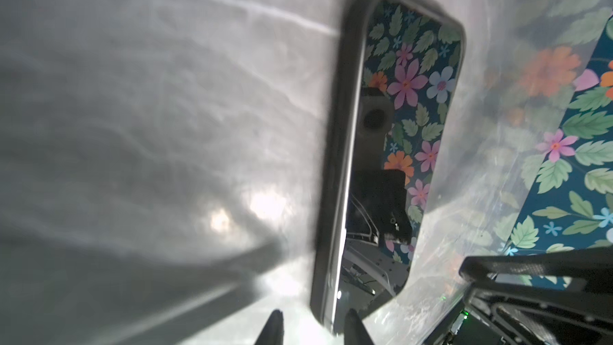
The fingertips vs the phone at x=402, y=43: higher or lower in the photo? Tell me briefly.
In the photo, the fingertips appear lower than the phone at x=402, y=43.
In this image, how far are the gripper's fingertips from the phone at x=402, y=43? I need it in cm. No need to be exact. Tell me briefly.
Approximately 12 centimeters.
